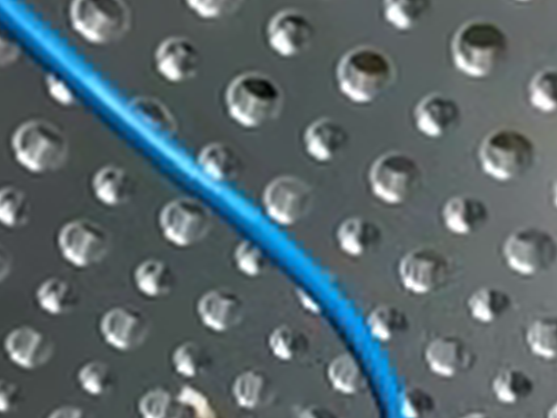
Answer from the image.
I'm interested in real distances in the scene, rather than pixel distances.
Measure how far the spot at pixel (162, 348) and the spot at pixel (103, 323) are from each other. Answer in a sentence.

The actual distance between the spot at pixel (162, 348) and the spot at pixel (103, 323) is close to 1.2 centimetres.

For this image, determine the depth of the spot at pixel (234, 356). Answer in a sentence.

From the viewpoint of this photo, the spot at pixel (234, 356) is 25.1 centimetres away.

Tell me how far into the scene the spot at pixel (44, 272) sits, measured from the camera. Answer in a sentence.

The distance between the lens and the spot at pixel (44, 272) is 24.7 centimetres.

